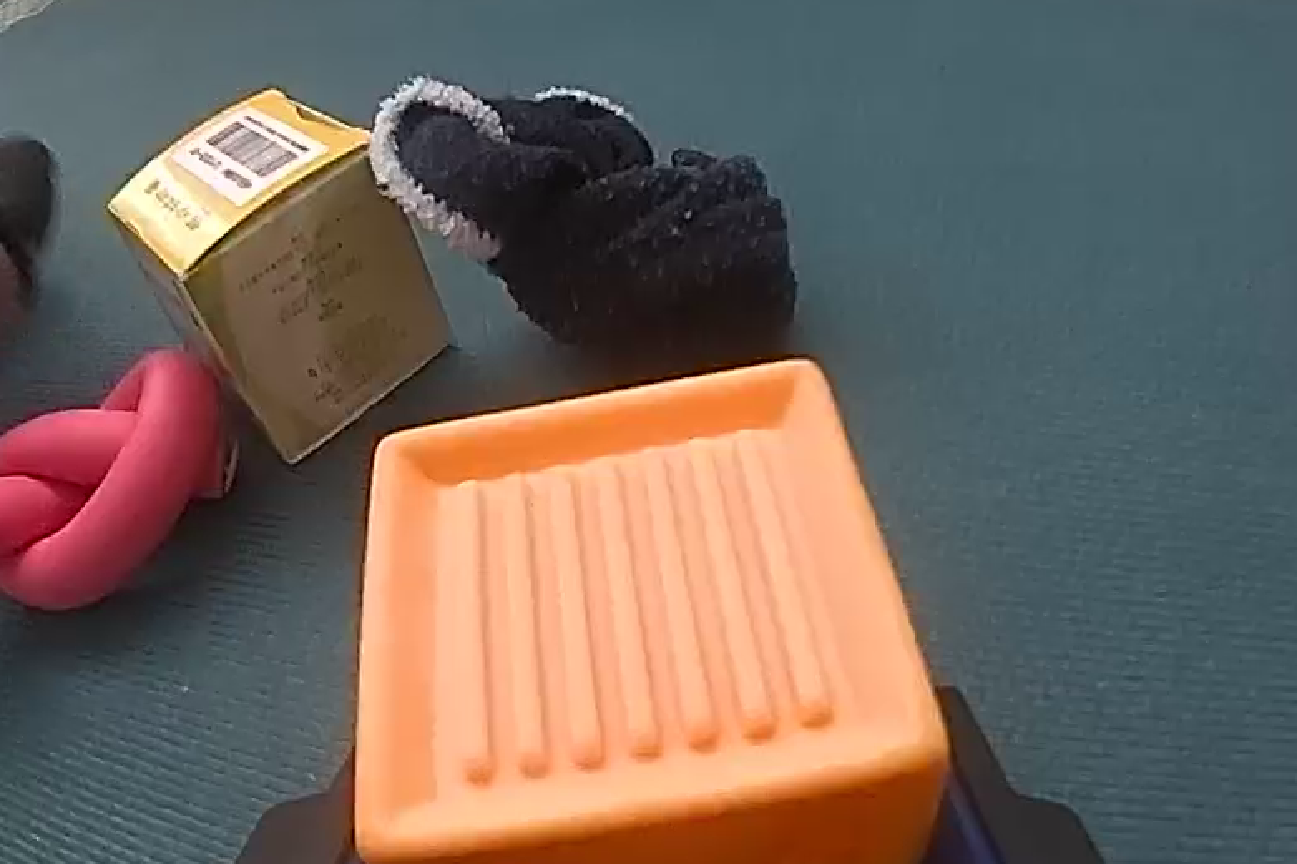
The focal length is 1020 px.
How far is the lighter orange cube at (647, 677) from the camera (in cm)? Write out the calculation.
Actual size ≈ 5.3 cm
Endpoints: (356, 730), (912, 629)
Size in the image = √((912 − 356)² + (730 − 629)²) = 565 px
Distance = focal length × actual size ÷ size in the image = 1020 × 5.3 ÷ 565 = 9.6 cm
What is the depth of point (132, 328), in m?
0.24
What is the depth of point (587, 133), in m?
0.17
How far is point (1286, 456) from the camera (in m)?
0.16
